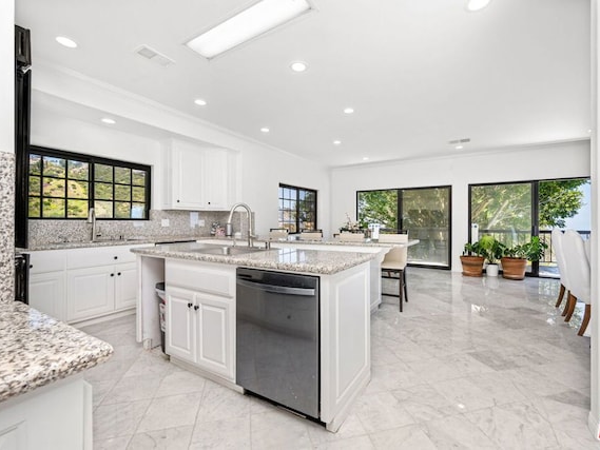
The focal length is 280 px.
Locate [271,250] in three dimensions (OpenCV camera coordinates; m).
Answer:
(-0.21, 0.19, 2.13)

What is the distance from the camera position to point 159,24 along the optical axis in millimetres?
2120

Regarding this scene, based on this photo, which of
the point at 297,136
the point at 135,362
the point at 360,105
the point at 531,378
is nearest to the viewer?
the point at 531,378

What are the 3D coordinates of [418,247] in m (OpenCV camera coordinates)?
(2.82, 0.53, 6.53)

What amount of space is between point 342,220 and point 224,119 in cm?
425

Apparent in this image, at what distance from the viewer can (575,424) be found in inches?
58.5

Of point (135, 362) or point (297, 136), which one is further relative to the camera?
point (297, 136)

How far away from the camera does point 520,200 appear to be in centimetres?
540

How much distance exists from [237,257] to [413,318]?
234 centimetres

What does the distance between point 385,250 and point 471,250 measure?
3.52 m

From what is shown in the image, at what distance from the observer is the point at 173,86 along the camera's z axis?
309cm

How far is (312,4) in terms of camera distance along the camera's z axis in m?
1.87

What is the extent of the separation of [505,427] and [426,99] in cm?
318

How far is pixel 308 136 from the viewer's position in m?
4.80

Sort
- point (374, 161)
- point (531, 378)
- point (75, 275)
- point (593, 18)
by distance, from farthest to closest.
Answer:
point (374, 161)
point (75, 275)
point (531, 378)
point (593, 18)

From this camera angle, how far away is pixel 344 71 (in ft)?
8.77

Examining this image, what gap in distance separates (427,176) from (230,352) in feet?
19.3

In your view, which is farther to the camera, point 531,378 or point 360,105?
point 360,105

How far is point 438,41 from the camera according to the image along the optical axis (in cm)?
221

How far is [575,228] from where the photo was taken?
4950 mm

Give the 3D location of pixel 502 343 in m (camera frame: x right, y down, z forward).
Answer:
(1.85, 1.08, 2.47)

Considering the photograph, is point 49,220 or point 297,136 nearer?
point 49,220

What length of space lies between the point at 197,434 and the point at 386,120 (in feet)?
13.2
